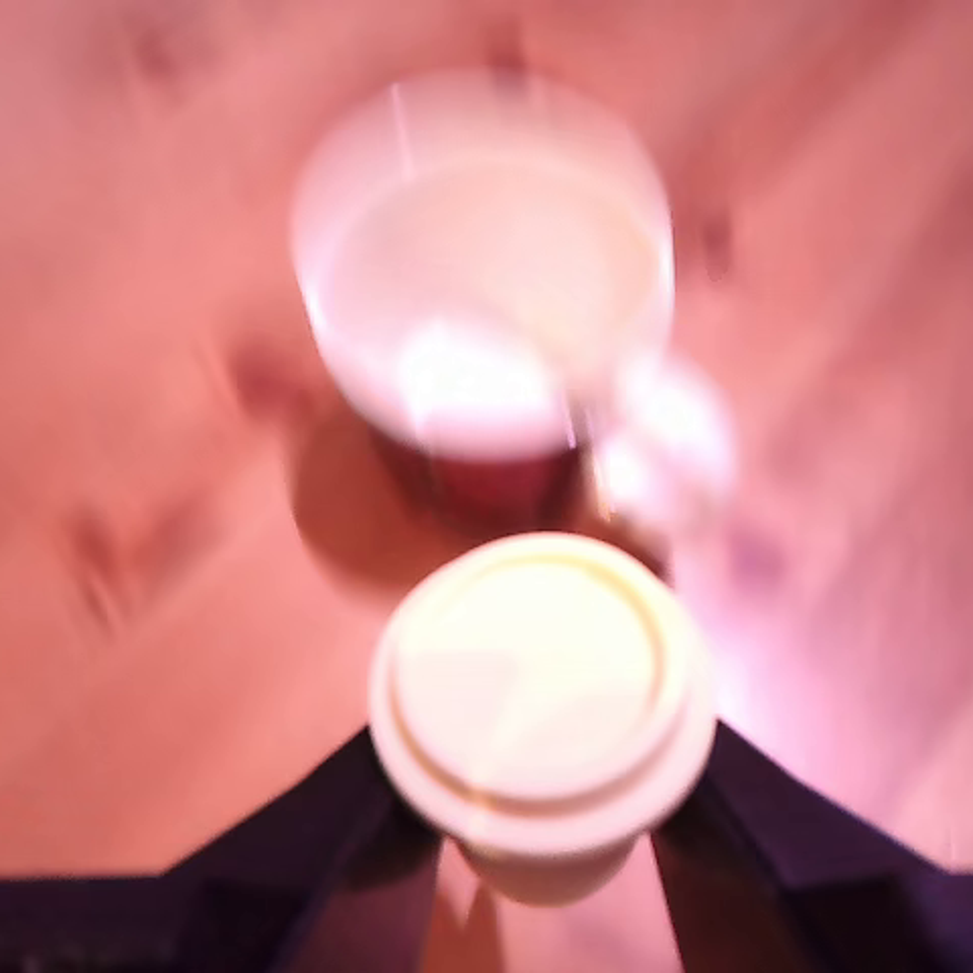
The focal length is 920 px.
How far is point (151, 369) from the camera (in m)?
0.29
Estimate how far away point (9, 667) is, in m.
0.25
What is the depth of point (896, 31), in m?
0.34
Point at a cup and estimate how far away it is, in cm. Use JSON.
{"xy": [544, 680], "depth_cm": 8.4}
